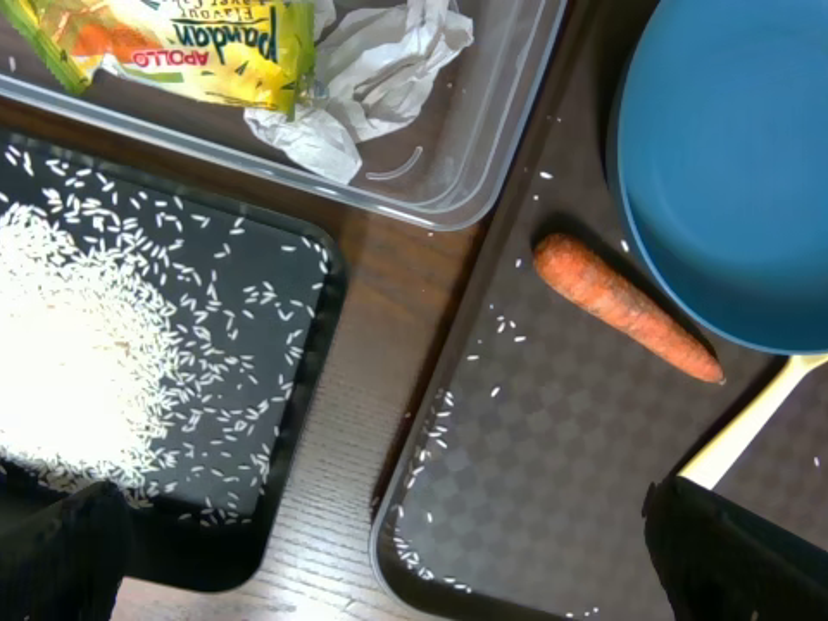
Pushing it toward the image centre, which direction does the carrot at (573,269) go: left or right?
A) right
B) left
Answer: B
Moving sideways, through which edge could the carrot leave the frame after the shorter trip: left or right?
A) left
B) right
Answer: B
